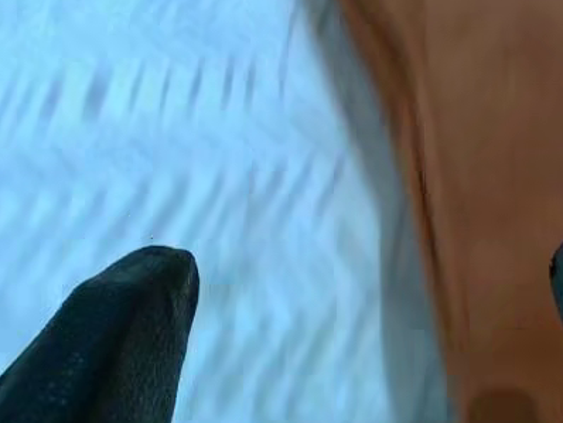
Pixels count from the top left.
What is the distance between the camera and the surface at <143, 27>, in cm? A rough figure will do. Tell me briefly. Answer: The distance between the lens and the surface at <143, 27> is 31 centimetres.
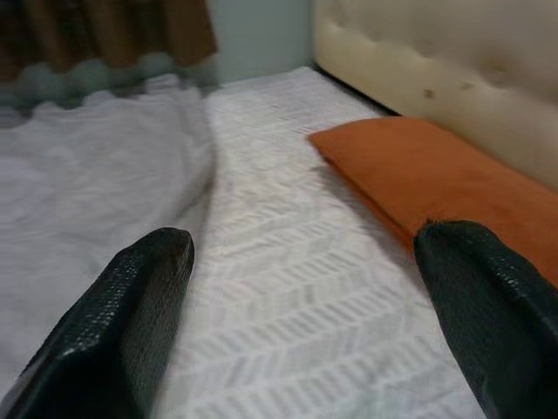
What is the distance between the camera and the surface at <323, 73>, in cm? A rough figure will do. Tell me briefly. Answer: The distance between the lens and the surface at <323, 73> is 105 centimetres.
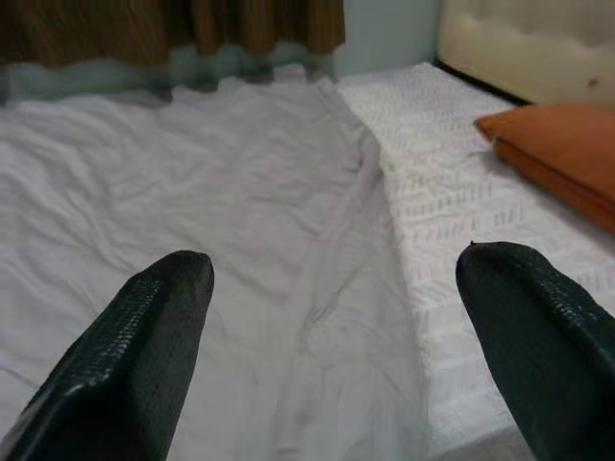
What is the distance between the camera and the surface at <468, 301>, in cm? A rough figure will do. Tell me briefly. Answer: The distance between the lens and the surface at <468, 301> is 10 centimetres.
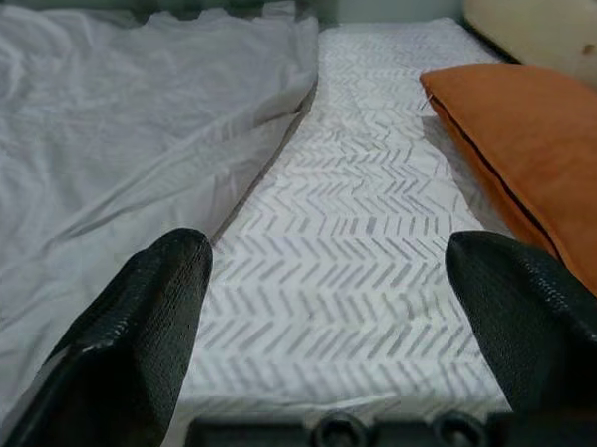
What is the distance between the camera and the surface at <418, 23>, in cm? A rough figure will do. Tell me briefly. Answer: The distance between the lens and the surface at <418, 23> is 101 centimetres.
